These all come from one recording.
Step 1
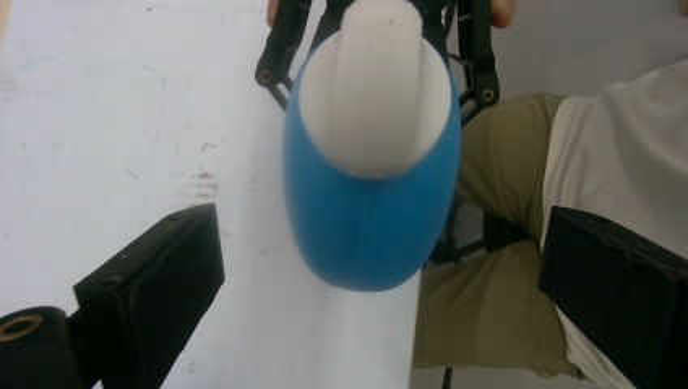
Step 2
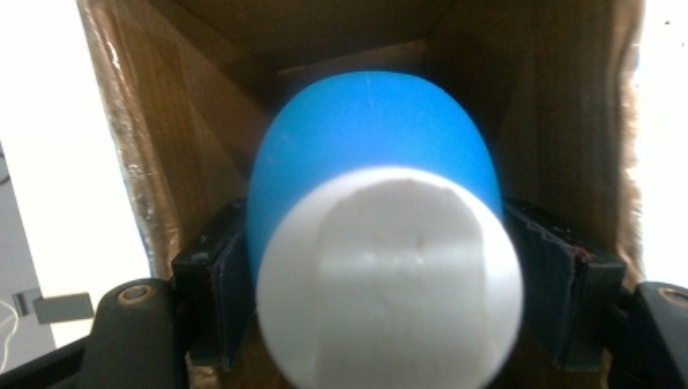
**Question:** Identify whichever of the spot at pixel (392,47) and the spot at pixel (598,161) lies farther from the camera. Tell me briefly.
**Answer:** Probably the spot at pixel (392,47).

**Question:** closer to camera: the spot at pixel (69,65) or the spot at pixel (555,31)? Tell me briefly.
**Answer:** the spot at pixel (555,31)

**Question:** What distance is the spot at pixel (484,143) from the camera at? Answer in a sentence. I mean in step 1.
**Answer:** It's 19.5 inches away.

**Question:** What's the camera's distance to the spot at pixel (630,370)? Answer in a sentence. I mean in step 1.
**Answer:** The depth is 2.8 inches.

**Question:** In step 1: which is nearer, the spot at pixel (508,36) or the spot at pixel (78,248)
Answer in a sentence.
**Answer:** The spot at pixel (78,248) is closer.

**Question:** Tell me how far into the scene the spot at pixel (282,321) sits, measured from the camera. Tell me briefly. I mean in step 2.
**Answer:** 2.4 inches.

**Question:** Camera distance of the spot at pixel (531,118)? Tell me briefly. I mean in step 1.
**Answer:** 19.2 inches or so.

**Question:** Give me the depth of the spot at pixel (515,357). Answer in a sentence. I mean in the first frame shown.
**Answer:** Its depth is about 18.1 inches.

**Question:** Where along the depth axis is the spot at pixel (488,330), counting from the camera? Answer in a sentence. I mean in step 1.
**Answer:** It's 18.4 inches away.

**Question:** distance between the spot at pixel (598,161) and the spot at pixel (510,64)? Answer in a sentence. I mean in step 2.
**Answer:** It's about 1.7 inches.

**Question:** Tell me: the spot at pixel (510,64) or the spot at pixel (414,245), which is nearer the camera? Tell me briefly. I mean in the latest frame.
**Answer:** the spot at pixel (414,245)

